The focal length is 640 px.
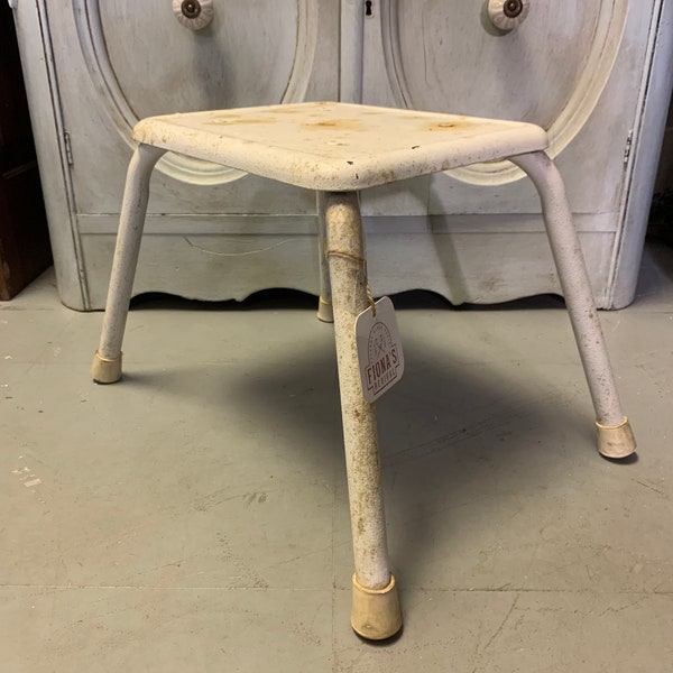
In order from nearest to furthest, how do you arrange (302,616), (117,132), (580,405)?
(302,616)
(580,405)
(117,132)

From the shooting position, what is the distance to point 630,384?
83 centimetres

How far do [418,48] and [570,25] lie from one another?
0.22 m

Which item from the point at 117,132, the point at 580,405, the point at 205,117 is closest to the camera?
the point at 205,117

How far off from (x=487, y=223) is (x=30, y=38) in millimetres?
713

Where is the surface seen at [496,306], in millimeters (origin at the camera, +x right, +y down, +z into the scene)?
(269, -50, 1084)

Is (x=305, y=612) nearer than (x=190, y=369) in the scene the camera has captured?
Yes

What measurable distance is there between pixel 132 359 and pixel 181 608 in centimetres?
46

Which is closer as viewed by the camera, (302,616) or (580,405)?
(302,616)

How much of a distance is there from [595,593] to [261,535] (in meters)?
0.29

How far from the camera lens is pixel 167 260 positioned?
1.02 metres

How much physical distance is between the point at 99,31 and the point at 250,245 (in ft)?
1.19

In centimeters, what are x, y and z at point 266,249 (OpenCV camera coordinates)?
(-11, -14, 102)

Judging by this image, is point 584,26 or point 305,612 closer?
point 305,612

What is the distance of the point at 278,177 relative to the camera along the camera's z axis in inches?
18.3

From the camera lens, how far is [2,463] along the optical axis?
682 mm

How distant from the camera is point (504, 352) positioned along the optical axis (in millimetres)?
924

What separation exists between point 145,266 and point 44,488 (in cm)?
46

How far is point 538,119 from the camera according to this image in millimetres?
965

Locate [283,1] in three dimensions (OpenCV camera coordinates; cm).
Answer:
(-7, -47, 90)

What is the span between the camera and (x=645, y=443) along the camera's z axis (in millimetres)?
713

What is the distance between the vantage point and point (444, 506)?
2.04 ft

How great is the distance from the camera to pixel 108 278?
3.37 ft
